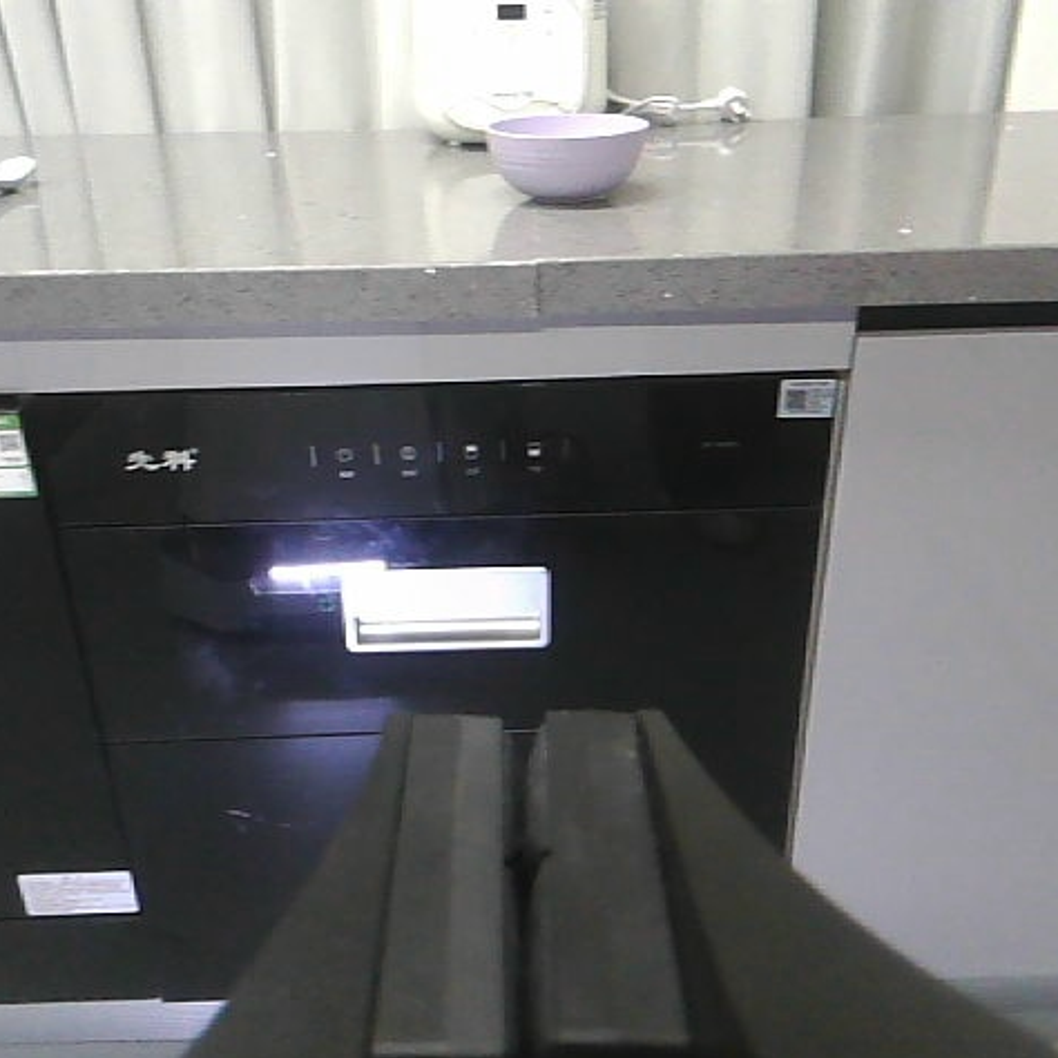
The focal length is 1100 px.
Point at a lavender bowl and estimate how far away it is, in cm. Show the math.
Position in the image: (559, 157)
Edges: (492, 158), (637, 158)
Span in the image = 637 - 492 = 145 px
Physical span ≈ 11.7 cm
Distance from the camera = focal length × physical span / span in the image = 1100 × 11.7 / 145 = 88.8 cm
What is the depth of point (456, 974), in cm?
7.6
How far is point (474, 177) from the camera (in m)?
1.026
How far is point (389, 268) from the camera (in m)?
0.748
